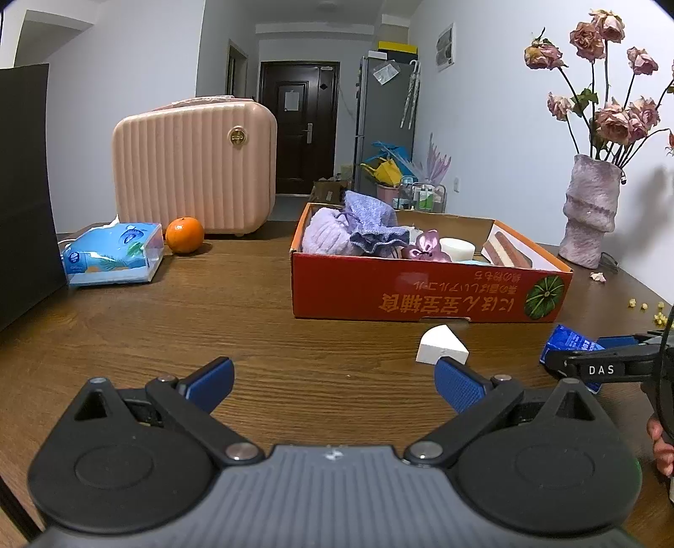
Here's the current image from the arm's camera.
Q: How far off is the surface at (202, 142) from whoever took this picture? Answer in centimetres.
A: 44.5
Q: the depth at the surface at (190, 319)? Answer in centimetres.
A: 30.1
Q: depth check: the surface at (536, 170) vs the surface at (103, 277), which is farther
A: surface at (536, 170)
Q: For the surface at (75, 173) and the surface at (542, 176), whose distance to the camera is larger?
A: surface at (75, 173)
